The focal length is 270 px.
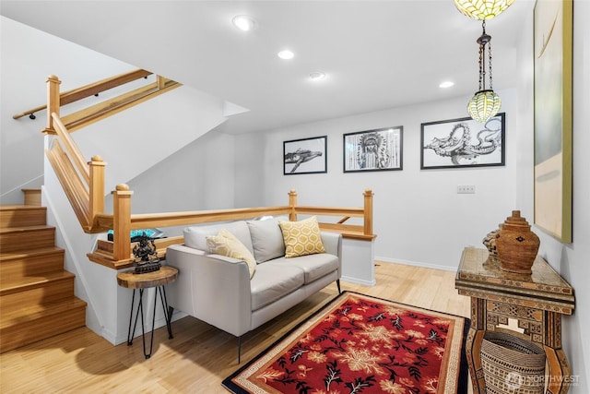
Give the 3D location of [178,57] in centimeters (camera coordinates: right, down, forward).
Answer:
(-115, -137, 268)

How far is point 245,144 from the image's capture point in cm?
604

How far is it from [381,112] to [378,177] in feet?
3.45

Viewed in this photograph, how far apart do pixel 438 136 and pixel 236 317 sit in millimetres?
3622

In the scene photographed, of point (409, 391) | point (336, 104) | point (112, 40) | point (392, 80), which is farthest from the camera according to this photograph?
point (336, 104)

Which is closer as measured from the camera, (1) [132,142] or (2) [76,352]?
(2) [76,352]

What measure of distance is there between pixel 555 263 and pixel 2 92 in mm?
5635

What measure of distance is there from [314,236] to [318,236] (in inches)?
1.9

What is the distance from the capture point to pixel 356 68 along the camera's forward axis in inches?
114

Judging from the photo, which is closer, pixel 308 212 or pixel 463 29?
pixel 463 29

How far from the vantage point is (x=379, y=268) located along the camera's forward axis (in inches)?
156

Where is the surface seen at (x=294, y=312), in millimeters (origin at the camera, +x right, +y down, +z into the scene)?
(-4, 1102, 2596)

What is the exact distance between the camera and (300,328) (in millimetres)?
2250

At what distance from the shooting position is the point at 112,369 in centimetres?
175

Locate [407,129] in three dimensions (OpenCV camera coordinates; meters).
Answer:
(1.72, -1.02, 4.13)

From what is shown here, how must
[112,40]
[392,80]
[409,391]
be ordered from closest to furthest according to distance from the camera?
[409,391] < [112,40] < [392,80]

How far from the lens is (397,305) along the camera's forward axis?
271cm

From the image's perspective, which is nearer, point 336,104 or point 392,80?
point 392,80

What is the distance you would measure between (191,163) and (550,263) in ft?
16.9

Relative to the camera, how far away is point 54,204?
108 inches

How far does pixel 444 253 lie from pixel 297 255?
7.79ft

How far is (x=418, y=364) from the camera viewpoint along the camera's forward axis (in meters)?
1.80

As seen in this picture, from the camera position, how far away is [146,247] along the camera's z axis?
200 centimetres
